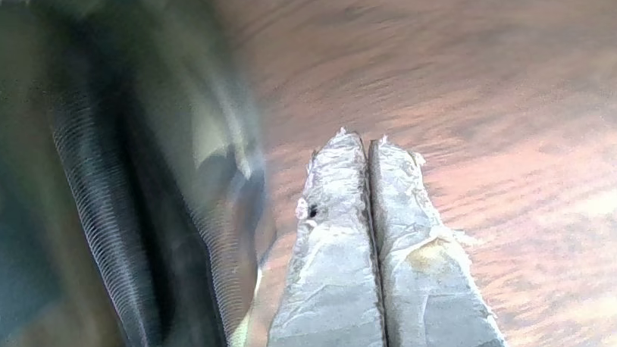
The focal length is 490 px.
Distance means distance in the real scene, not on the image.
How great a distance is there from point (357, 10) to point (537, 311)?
0.910ft

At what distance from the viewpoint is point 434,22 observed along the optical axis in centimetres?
31.3

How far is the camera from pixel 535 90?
325 mm

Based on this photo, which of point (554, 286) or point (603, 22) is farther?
point (554, 286)

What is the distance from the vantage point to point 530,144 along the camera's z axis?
33.8 cm

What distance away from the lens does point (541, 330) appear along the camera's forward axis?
39.3 cm

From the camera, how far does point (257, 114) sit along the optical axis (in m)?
0.339

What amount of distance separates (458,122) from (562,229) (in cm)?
12.2

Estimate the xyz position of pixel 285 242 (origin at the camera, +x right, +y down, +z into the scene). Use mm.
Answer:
(-17, 52, 368)

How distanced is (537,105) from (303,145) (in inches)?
6.46

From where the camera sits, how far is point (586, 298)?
382 millimetres

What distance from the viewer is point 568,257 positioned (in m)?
0.369

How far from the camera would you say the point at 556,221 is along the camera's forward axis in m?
0.359

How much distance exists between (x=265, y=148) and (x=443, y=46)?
13.9 centimetres

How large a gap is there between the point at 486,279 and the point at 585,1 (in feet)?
0.692

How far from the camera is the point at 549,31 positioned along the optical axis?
12.27 inches

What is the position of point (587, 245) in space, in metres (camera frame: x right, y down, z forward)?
(0.217, 0.056, 0.365)

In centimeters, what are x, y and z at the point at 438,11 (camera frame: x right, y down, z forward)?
(8.4, -10.4, 31.0)

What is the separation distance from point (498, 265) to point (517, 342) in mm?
79
